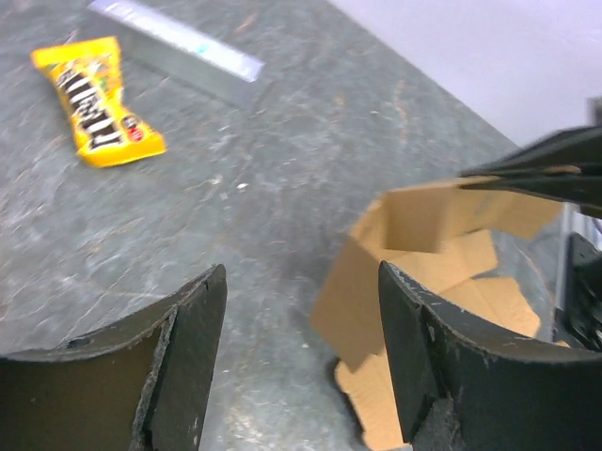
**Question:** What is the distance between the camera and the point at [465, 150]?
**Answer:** 56.7 cm

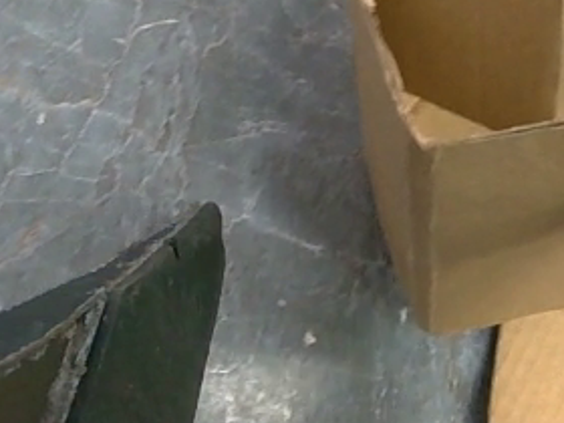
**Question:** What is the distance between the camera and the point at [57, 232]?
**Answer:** 19.1 cm

